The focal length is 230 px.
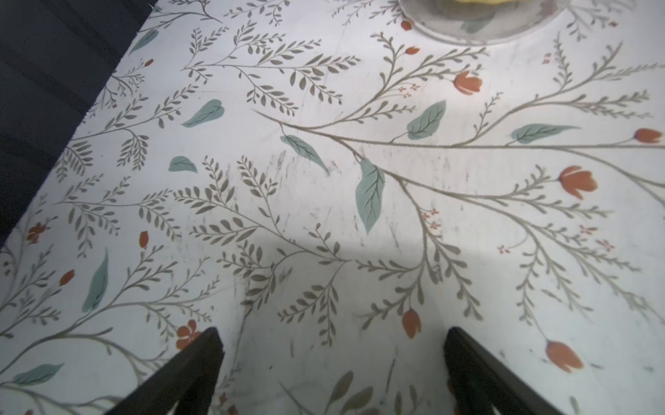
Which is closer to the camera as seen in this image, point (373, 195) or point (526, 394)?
point (526, 394)

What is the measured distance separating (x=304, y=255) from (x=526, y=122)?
0.444 ft

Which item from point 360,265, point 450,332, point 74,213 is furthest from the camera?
point 74,213

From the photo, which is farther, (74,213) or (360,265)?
(74,213)

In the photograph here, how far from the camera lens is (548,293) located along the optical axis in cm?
9.8

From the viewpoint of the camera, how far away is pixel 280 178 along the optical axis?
0.14 meters

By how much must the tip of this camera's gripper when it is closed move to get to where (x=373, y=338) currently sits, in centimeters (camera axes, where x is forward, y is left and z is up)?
(0.7, -1.8, -0.4)

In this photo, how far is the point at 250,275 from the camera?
0.12 metres

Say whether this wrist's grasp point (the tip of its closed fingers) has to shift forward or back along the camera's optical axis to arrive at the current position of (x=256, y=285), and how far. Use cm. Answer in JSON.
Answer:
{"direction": "forward", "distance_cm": 2.3}

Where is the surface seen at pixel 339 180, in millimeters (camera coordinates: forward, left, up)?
(131, -4, 14)

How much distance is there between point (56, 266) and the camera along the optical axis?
0.466 feet

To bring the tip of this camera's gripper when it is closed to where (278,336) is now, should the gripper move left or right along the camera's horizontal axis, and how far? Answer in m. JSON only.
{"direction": "left", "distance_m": 0.025}

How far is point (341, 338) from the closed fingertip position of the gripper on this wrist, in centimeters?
1.1

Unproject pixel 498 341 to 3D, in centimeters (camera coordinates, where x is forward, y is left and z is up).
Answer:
(9.5, -6.8, -5.1)

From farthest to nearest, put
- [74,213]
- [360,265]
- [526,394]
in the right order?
[74,213] > [360,265] > [526,394]

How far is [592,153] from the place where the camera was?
0.374 ft

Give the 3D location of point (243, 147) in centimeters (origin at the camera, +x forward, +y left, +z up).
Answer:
(15.0, 5.7, 3.6)

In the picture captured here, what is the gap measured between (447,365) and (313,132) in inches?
5.05

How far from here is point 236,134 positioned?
0.15m

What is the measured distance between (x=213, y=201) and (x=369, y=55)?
136mm

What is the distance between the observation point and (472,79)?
139 millimetres

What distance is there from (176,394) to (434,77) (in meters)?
0.18

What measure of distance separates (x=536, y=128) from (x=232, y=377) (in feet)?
0.62

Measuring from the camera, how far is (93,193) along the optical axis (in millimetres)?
158

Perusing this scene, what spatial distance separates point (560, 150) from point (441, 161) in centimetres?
5.7

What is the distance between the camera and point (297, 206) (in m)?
0.13

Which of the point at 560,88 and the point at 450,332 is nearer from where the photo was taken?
the point at 450,332
